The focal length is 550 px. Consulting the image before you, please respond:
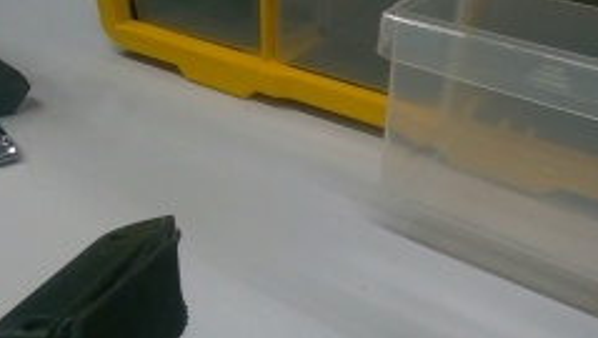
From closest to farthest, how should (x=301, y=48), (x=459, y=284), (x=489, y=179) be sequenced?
(x=489, y=179), (x=459, y=284), (x=301, y=48)

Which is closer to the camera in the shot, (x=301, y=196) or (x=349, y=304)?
(x=349, y=304)

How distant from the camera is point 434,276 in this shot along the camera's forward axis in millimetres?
223

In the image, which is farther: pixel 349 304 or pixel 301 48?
pixel 301 48

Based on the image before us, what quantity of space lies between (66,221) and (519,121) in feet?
0.645

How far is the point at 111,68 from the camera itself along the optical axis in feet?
1.299

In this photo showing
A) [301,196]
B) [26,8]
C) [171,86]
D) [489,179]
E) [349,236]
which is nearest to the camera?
[489,179]

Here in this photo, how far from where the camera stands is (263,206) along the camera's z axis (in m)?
0.263

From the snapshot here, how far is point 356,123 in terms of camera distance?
0.335m

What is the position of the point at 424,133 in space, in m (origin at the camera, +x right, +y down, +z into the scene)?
(0.048, -0.013, 0.205)

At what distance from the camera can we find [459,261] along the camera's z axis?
0.757 feet

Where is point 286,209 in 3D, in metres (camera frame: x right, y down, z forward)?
(-0.005, 0.019, 0.262)

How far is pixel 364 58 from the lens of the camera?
1.025 ft

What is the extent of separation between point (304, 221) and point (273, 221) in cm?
1.4

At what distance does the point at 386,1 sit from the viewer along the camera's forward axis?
288mm

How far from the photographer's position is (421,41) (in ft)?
0.591

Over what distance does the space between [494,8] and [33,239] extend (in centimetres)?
22.2

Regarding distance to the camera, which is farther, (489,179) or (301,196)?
(301,196)

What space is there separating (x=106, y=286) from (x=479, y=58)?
0.448ft

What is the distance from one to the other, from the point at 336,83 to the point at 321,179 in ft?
0.228

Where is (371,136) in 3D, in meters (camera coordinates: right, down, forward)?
(0.044, -0.019, 0.323)

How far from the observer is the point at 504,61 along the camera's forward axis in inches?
6.50

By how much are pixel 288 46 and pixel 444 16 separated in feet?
0.427
